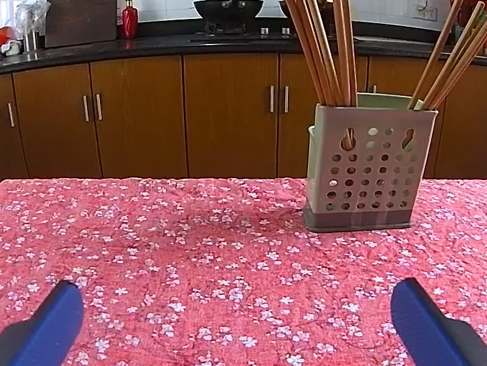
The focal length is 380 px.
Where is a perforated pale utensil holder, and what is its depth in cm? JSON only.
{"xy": [366, 185], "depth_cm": 39.3}
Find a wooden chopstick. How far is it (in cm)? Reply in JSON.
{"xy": [353, 78], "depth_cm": 33.1}
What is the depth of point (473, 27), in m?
0.30
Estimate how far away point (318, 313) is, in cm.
29.5
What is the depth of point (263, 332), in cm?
27.8
